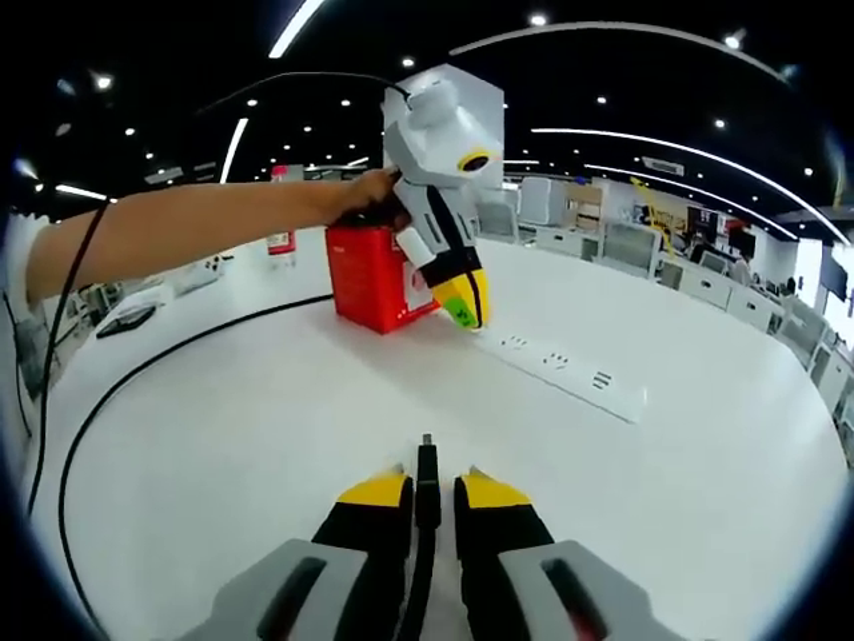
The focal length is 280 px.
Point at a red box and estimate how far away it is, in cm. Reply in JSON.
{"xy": [378, 275], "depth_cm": 23.5}
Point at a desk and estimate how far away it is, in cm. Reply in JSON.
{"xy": [240, 454], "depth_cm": 12.6}
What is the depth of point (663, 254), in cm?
138.3
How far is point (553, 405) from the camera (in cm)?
17.4
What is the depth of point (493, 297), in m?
0.367
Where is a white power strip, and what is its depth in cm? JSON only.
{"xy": [567, 363], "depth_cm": 22.0}
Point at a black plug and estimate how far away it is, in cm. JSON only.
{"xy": [427, 470], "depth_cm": 10.9}
